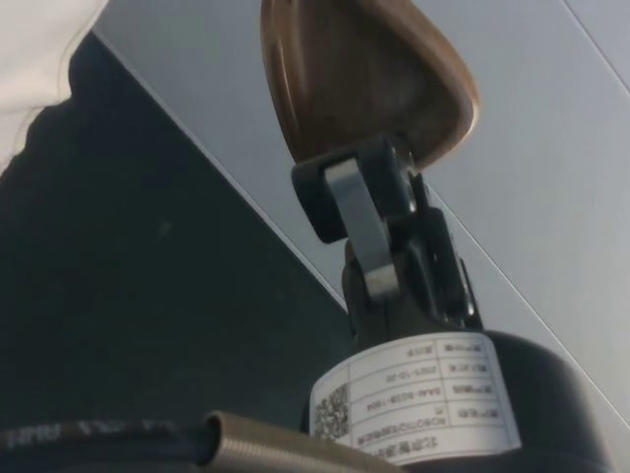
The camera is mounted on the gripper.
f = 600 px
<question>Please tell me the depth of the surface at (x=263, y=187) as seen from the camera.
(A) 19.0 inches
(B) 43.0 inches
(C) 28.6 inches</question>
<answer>(B) 43.0 inches</answer>
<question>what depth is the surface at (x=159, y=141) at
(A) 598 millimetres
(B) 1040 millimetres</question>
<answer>(B) 1040 millimetres</answer>
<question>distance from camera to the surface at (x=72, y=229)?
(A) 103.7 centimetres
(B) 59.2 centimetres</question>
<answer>(A) 103.7 centimetres</answer>
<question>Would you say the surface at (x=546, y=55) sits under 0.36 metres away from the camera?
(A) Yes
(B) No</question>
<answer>(B) No</answer>
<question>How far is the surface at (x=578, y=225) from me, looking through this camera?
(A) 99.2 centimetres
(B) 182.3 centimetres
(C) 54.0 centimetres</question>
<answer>(A) 99.2 centimetres</answer>
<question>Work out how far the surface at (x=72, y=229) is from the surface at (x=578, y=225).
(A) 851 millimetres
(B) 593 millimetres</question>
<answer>(A) 851 millimetres</answer>
